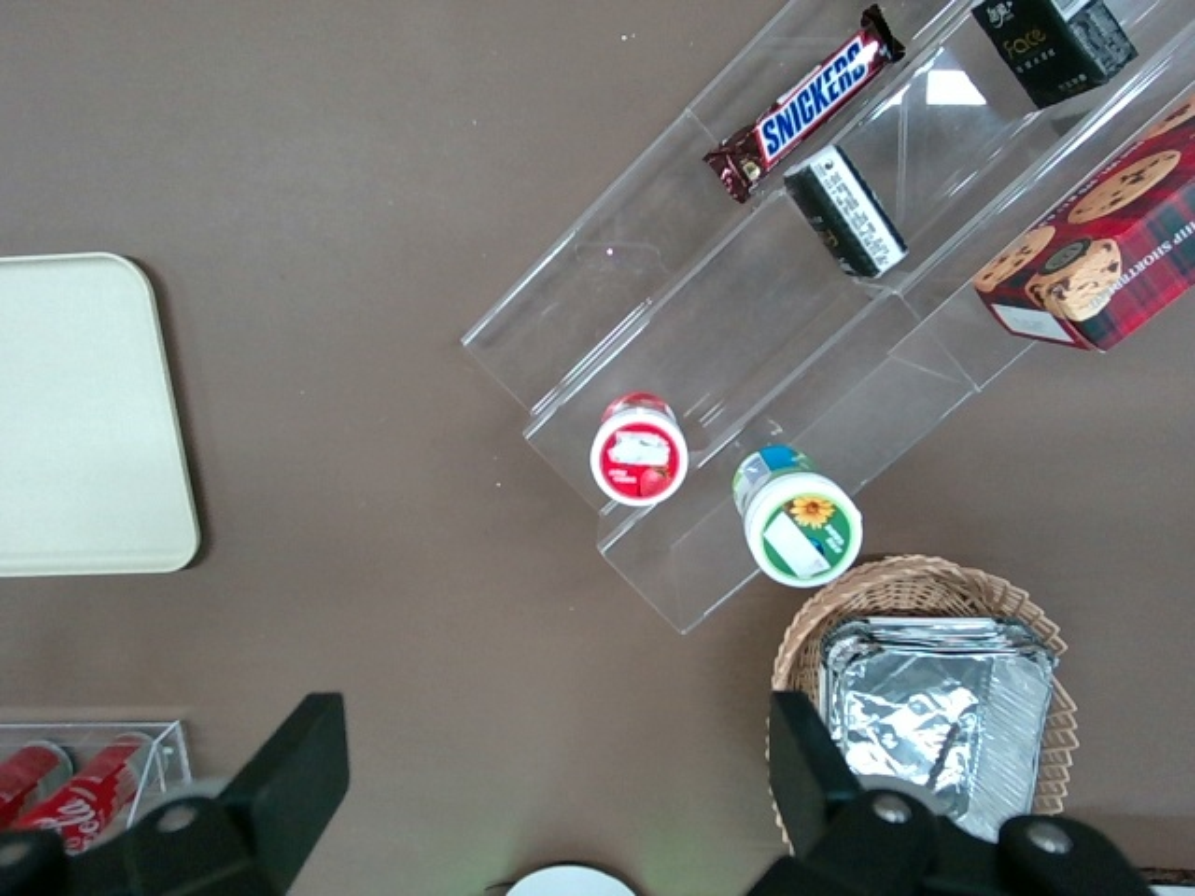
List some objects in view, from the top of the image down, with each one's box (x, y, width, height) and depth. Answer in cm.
- clear acrylic display rack: [463, 0, 732, 633]; 54.9 cm
- chocolate bar: [973, 0, 164, 108]; 37.8 cm
- clear plastic bin: [463, 0, 506, 409]; 53.7 cm
- chocolate bar: [704, 6, 200, 196]; 48.7 cm
- red cookie box: [973, 95, 222, 256]; 30.9 cm
- chocolate bar: [784, 146, 123, 132]; 39.3 cm
- white tray: [0, 254, 200, 323]; 60.7 cm
- small red white cup: [590, 392, 99, 114]; 40.6 cm
- white tub with sunflower: [732, 446, 131, 142]; 34.5 cm
- wicker basket: [771, 556, 306, 258]; 58.1 cm
- silver foil package: [822, 618, 235, 222]; 56.2 cm
- clear plastic bin: [0, 721, 192, 119]; 65.9 cm
- red soda can: [15, 732, 138, 123]; 58.1 cm

